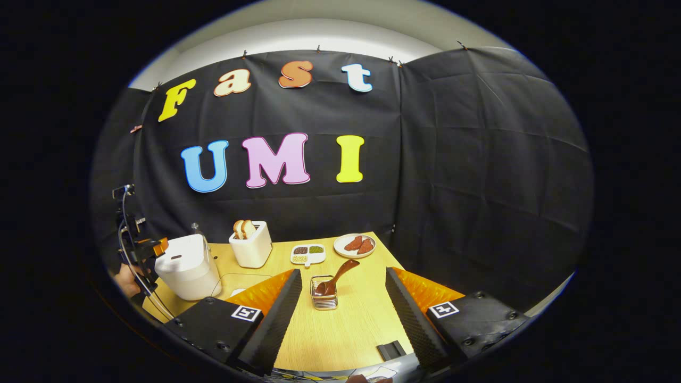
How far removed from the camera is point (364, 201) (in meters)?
1.035

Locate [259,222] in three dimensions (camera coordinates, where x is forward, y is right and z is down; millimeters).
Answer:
(736, -391, 152)

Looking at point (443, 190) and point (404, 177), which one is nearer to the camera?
point (443, 190)

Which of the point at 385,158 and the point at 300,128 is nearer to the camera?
the point at 300,128

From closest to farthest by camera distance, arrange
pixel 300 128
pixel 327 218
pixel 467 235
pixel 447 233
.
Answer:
pixel 467 235, pixel 447 233, pixel 300 128, pixel 327 218

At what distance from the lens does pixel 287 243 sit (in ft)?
2.699

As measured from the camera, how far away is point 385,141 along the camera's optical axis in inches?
39.37

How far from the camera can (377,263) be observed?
621 mm

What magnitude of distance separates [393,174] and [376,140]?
27.0cm

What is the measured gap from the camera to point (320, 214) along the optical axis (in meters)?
0.975

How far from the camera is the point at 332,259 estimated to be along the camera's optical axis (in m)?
0.680

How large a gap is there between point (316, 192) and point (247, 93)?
0.794m

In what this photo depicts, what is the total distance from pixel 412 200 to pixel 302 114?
2.796ft

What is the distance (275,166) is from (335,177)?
34.3cm

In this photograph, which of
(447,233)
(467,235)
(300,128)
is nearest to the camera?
(467,235)

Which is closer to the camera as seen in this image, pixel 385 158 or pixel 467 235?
pixel 467 235

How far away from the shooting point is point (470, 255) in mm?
587

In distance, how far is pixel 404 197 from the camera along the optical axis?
1027mm

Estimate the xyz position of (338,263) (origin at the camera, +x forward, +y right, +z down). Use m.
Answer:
(0.648, -0.015, 0.320)

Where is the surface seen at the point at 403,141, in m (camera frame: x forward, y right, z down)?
(1.003, 0.395, -0.389)

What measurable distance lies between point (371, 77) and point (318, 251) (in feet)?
4.071

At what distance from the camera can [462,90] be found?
1.758 feet

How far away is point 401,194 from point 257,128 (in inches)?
38.25
